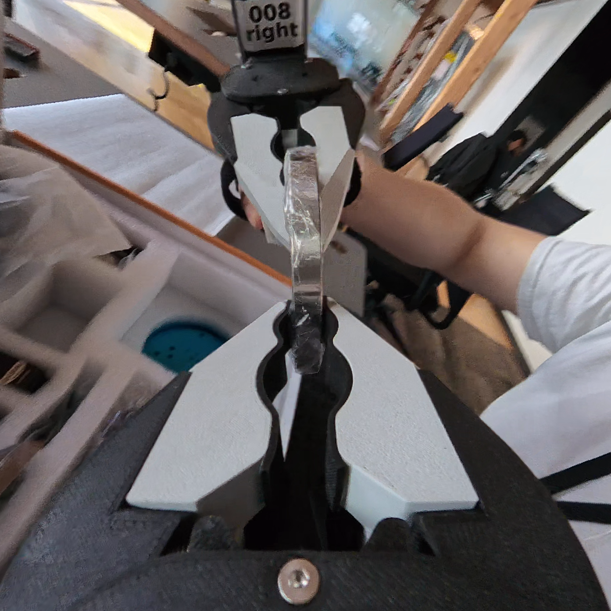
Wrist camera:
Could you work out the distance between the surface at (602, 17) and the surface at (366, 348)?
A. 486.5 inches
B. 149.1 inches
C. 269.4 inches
C.
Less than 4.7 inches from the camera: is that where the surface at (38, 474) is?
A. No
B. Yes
A.
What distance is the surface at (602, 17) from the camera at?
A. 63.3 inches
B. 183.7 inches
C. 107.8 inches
B.
